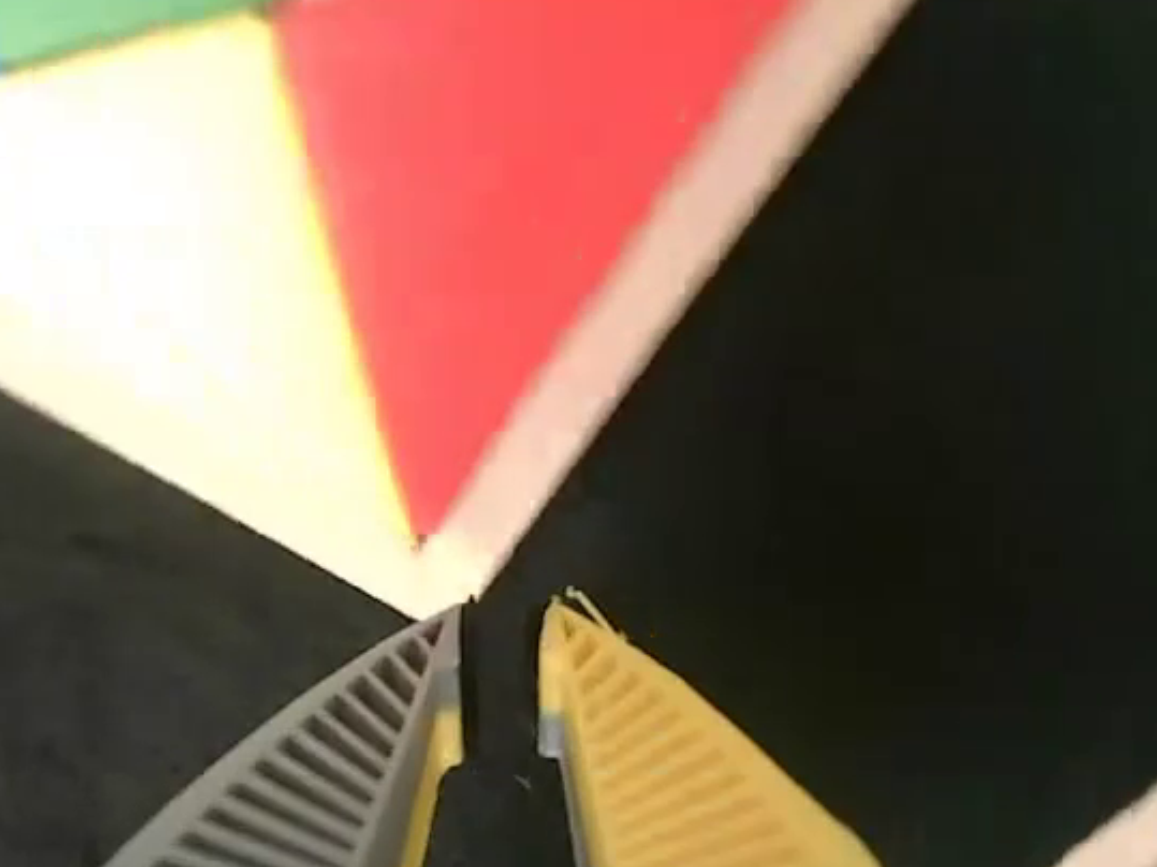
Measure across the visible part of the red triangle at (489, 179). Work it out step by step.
True size ≈ 4.9 cm
Endpoints: (279, 37), (611, 262)
Size in the image = √((611 - 279)² + (262 - 37)²) = 401 px
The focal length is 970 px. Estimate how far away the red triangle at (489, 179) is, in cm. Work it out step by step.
Distance = focal length × true size / size in the image = 970 × 4.9 / 401 = 11.9 cm
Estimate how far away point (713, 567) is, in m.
0.14
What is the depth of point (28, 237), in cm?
12.9
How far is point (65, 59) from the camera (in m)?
0.12
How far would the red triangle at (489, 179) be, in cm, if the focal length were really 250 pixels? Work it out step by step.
Distance = focal length × true size / size in the image = 250 × 4.9 / 401 = 3.1 cm
